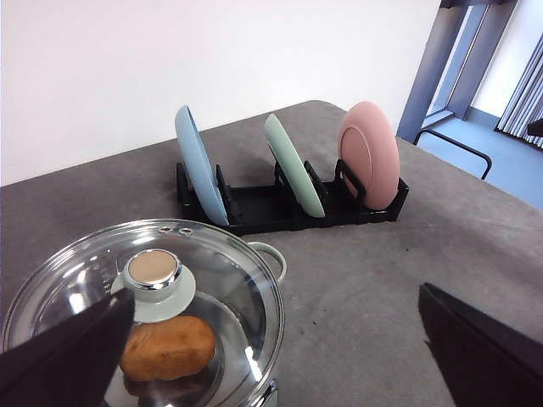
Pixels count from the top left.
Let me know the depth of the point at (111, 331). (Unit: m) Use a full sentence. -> Looking through the camera, the point at (111, 331) is about 0.09 m away.
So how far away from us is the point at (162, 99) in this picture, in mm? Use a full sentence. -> In this image, the depth of the point at (162, 99) is roughly 828 mm.
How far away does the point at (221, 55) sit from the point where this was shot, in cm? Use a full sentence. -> The point at (221, 55) has a depth from the camera of 88 cm.
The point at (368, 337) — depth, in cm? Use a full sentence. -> Along the camera's viewing axis, the point at (368, 337) is 53 cm out.
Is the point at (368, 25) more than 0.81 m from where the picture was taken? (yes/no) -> yes
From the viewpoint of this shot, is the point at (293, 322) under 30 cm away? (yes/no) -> no
